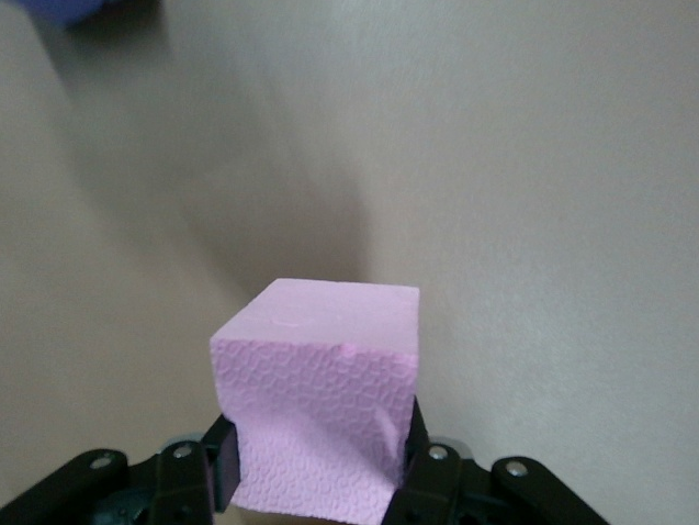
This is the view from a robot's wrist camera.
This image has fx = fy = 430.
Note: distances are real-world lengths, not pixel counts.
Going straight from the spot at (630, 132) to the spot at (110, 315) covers 29.5 centimeters.
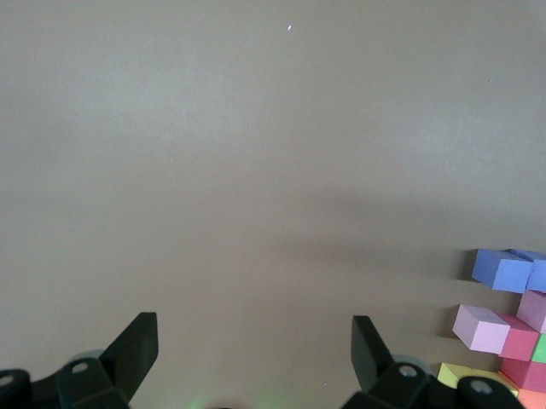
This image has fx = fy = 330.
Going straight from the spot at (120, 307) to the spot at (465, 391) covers 67.6 centimeters.
